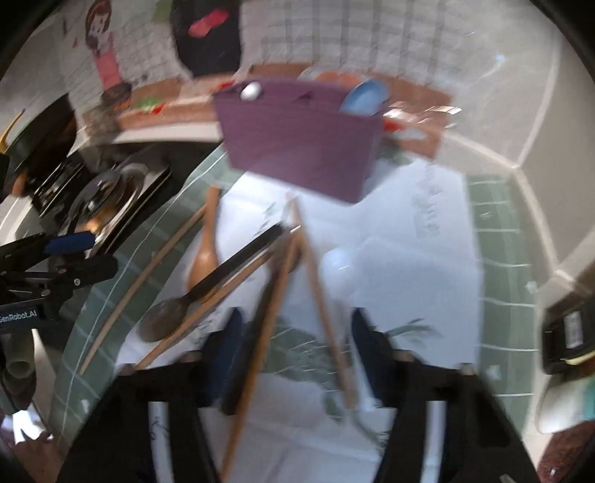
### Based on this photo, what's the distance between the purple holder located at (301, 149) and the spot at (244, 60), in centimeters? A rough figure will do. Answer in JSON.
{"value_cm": 24}

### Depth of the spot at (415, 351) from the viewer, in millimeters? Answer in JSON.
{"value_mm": 153}

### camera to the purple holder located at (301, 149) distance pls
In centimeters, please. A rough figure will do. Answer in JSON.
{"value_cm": 21}

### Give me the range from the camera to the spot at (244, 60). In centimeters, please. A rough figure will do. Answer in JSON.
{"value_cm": 27}

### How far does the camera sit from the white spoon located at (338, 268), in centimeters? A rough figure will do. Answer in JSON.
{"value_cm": 20}

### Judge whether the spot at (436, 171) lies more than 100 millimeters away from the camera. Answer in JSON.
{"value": true}

